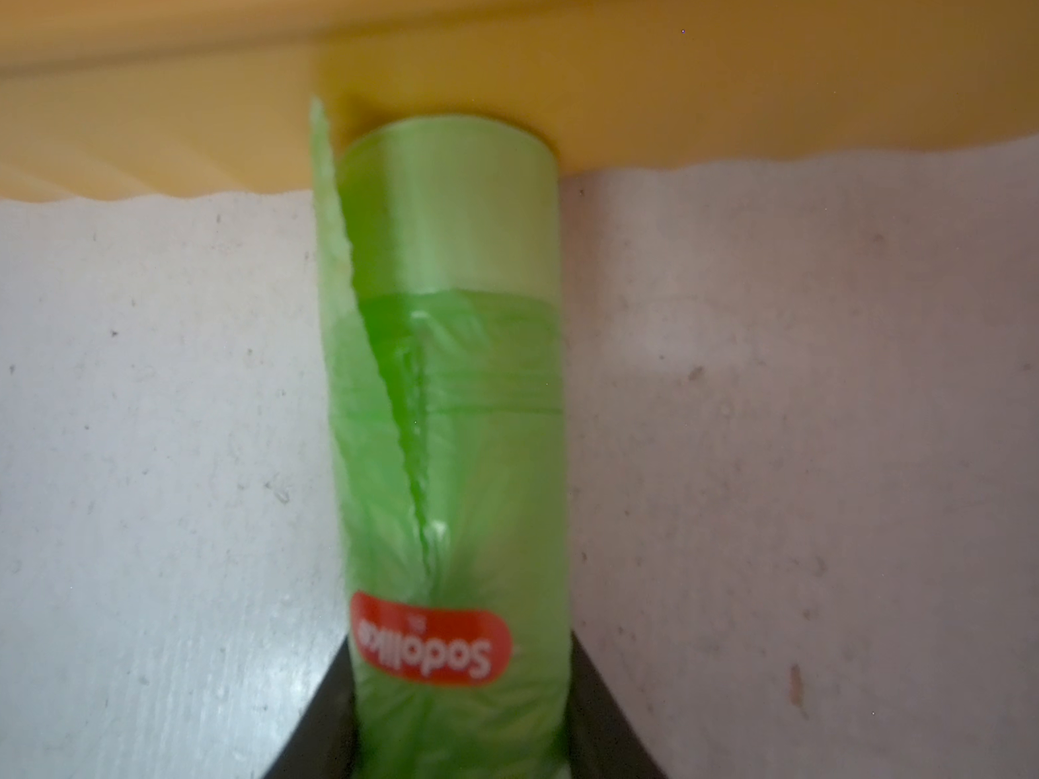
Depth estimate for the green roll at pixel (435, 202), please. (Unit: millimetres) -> 70 millimetres
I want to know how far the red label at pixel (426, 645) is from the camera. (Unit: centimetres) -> 6.6 centimetres
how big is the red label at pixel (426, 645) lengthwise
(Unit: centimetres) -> 2.5 centimetres
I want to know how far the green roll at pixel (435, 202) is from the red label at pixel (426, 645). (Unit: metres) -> 0.063 metres
